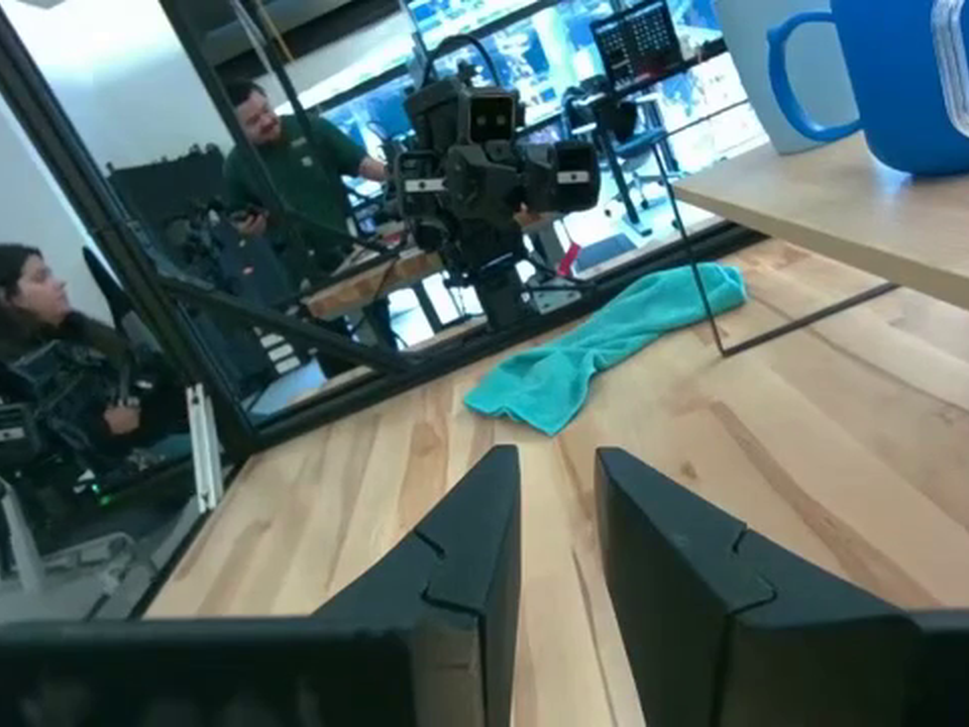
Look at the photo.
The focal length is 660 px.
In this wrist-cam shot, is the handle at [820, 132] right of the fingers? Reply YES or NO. YES
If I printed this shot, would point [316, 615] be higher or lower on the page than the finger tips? lower
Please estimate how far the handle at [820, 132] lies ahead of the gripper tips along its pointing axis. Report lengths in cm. 24.3
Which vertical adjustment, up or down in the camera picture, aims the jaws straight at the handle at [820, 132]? up
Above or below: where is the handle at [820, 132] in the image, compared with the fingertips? above
